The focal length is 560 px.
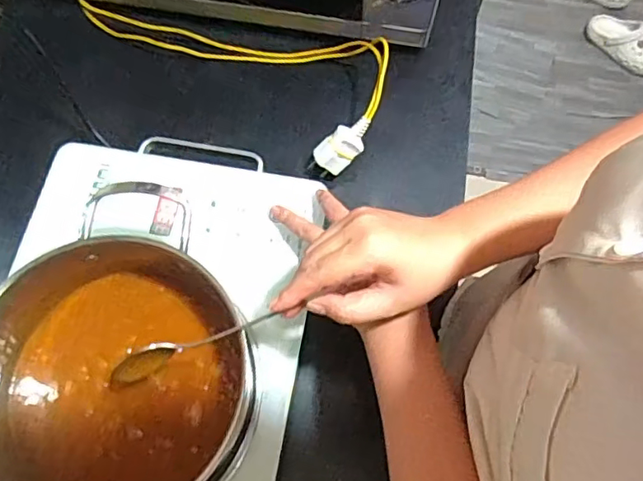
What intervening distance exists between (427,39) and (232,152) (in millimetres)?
266

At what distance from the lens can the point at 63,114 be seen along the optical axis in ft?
2.209

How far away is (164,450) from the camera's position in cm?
45.6

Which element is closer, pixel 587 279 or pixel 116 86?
pixel 587 279

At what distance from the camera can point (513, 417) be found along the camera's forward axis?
25.8cm

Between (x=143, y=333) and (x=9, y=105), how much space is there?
0.363 metres

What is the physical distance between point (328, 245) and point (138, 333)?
20.9 centimetres

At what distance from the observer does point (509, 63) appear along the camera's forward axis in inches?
63.76

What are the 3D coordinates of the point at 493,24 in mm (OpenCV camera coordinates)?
(517, -650, 1654)

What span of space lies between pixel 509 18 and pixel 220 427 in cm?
158.3

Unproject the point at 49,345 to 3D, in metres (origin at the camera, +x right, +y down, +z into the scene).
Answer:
(-0.230, 0.089, 0.478)

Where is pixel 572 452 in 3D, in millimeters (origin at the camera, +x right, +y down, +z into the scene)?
(97, 82, 217)

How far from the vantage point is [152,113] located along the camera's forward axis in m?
0.658

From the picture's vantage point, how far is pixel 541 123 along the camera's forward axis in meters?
1.559

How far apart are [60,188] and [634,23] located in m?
1.599

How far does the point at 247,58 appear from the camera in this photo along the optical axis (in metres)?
0.681

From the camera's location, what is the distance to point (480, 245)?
39.3cm

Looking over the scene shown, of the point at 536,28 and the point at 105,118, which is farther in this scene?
the point at 536,28

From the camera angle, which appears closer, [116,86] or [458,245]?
[458,245]

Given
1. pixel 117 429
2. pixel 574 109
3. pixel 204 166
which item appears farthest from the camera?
pixel 574 109

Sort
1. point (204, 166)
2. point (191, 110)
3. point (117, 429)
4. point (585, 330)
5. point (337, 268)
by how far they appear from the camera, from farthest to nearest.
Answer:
point (191, 110)
point (204, 166)
point (117, 429)
point (337, 268)
point (585, 330)

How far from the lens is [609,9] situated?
164.2cm

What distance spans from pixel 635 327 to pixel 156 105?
577 mm
